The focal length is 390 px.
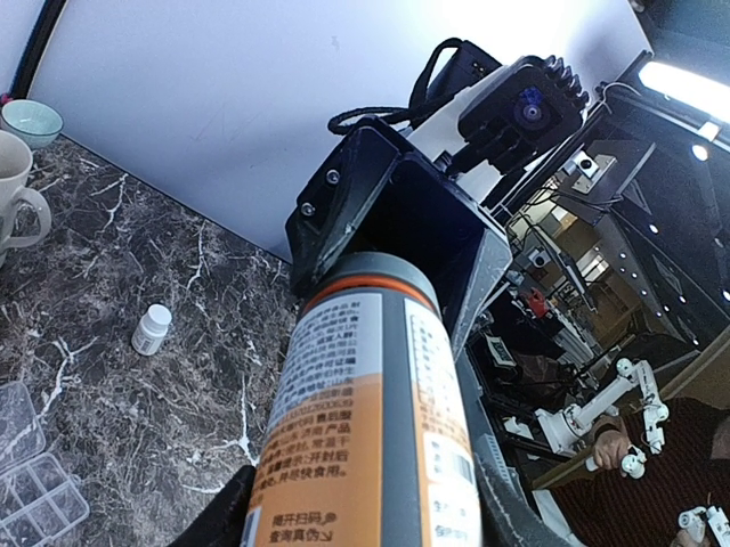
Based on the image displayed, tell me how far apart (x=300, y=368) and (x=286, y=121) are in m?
0.666

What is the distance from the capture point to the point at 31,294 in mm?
333

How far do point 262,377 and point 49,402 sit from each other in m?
0.285

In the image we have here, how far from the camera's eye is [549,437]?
0.956 metres

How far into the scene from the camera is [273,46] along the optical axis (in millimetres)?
589

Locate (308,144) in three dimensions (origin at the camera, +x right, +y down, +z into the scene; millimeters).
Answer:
(-88, -246, 703)

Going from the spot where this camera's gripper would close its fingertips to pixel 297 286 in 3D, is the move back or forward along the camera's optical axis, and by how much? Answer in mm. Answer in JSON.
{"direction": "forward", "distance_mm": 34}

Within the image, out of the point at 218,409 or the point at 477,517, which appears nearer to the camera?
the point at 477,517

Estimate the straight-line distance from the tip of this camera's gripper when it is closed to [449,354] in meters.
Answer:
0.042

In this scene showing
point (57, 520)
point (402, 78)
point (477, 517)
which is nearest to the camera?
point (477, 517)

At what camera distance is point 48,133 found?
1.422 ft

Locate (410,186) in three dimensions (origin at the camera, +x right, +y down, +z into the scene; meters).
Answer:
(0.025, -0.041, 0.177)

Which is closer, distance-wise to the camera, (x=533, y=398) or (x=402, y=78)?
(x=402, y=78)

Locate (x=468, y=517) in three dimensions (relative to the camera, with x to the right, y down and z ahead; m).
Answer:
(0.021, 0.045, 0.061)

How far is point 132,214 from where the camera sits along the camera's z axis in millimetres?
550

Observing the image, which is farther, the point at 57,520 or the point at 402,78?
the point at 402,78

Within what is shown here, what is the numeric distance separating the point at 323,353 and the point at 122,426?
347 mm

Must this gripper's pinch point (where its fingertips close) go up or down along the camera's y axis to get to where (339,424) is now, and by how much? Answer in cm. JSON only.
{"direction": "up", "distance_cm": 2.5}

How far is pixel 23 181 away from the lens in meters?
0.269

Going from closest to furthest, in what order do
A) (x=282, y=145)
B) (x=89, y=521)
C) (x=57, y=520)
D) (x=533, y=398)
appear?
(x=57, y=520)
(x=89, y=521)
(x=282, y=145)
(x=533, y=398)

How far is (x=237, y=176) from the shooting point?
2.363 feet

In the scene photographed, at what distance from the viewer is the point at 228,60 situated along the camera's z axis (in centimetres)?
59.2

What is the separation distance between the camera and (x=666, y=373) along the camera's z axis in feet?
6.381

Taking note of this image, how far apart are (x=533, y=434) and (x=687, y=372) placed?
1764 mm

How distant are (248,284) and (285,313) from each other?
0.264 ft

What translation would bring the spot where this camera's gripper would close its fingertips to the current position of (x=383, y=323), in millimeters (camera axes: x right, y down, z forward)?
(5, -42, 6)

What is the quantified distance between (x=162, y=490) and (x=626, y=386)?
110.4 centimetres
